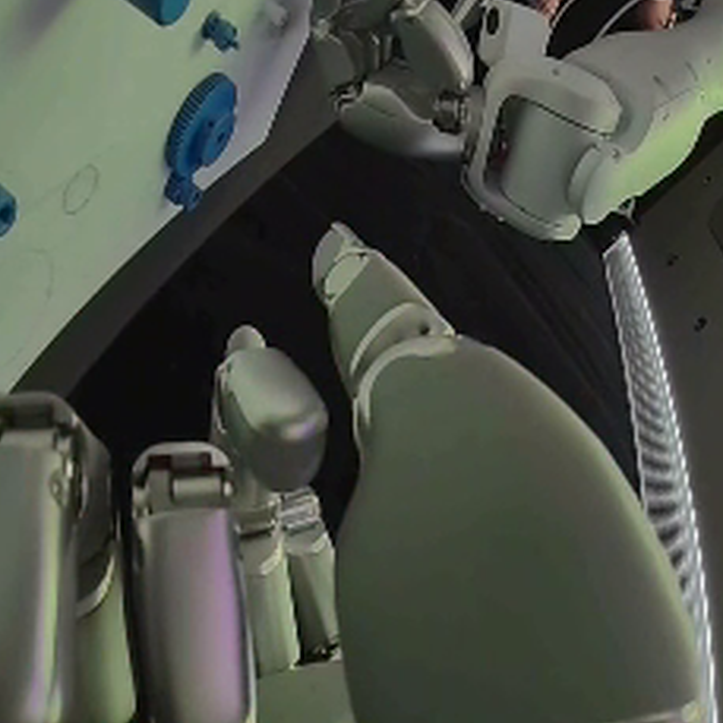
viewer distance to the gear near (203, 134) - 249 millimetres.
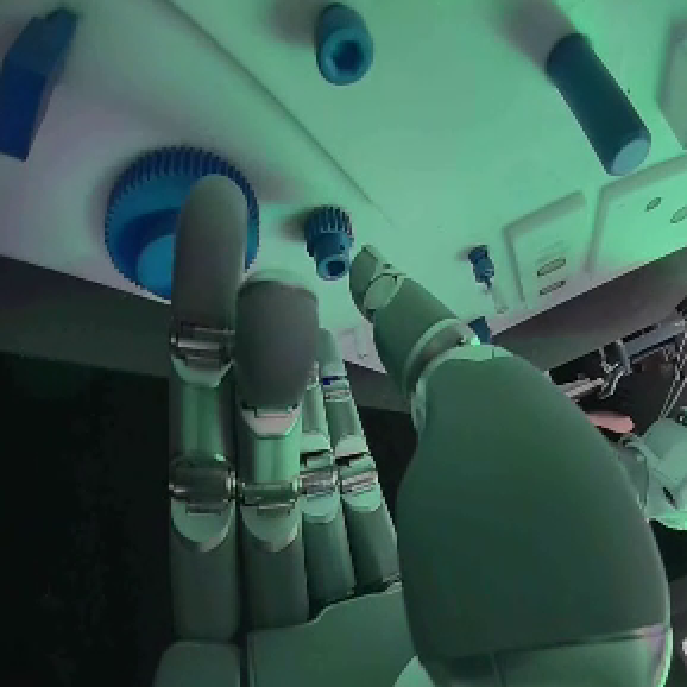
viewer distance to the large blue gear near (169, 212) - 104 millimetres.
